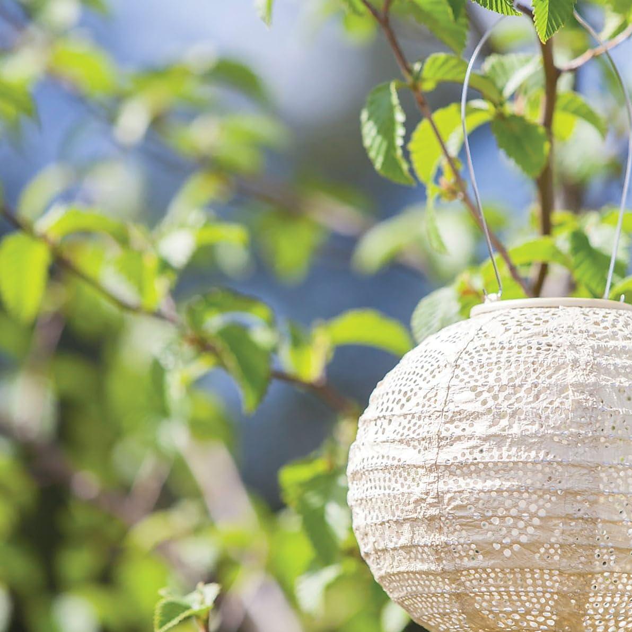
If you measured the lantern top cap with a tape, what would you get along its longest side? (Unit: cm) Tell me briefly.
Answer: That's around 10.9 centimetres.
How far into the scene is the white globe lantern at (552, 480), counting from the camera? (Unit: cm) Tell me briefly.
Answer: Its depth is about 100.9 centimetres.
